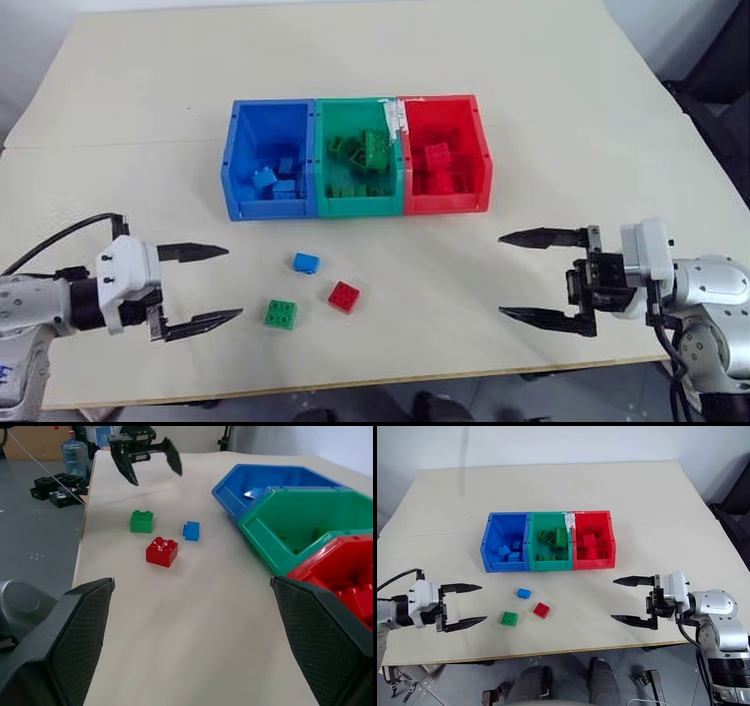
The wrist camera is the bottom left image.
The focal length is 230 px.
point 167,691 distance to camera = 16.6 cm.
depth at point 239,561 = 29.7 cm.
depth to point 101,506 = 38.9 cm.
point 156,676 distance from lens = 17.4 cm.
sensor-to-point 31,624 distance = 37.2 cm.
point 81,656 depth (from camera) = 6.8 cm.
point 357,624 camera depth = 6.3 cm.
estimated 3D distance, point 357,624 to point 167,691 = 14.1 cm.
